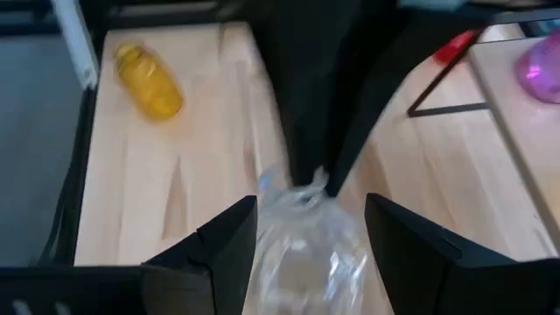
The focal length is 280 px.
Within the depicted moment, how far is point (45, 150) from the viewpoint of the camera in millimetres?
388

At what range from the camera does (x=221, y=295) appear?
0.07 metres

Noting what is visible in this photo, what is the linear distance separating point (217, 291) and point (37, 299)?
34mm

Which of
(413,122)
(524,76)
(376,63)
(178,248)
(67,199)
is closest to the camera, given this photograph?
(178,248)

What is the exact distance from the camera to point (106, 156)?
39.0 cm

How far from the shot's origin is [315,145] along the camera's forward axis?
101mm

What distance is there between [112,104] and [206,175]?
7.38 inches

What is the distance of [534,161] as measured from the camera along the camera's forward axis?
249 mm

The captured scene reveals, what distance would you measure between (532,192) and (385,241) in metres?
0.24

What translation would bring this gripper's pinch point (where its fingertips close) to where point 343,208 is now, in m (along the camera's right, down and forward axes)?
(0.065, 0.047, 0.265)

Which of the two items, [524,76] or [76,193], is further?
[76,193]

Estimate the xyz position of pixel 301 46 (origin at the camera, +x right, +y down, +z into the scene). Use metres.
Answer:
(0.004, -0.032, 0.080)

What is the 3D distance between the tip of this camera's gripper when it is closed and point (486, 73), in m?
0.28

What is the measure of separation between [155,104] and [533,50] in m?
0.43

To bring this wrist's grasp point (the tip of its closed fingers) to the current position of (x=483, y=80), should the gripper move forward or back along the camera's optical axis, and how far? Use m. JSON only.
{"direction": "forward", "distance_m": 0.173}

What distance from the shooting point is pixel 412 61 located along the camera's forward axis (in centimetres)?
8.8

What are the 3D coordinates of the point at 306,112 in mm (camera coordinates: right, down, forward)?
(7, -15, 93)

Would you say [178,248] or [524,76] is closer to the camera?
[178,248]

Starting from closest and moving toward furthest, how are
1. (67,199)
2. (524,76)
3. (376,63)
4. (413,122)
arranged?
(376,63) → (524,76) → (67,199) → (413,122)

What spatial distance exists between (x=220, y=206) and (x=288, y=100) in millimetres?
303

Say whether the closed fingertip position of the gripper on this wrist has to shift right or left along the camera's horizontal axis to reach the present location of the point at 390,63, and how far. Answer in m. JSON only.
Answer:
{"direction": "right", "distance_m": 0.022}

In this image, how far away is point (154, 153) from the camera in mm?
393

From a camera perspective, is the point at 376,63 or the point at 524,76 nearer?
the point at 376,63

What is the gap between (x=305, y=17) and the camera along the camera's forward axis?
0.242ft

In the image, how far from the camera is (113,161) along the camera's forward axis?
1.270 feet

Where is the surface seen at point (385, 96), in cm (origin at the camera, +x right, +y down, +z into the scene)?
(3.3, -2.1, 9.5)

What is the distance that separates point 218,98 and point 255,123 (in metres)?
0.07
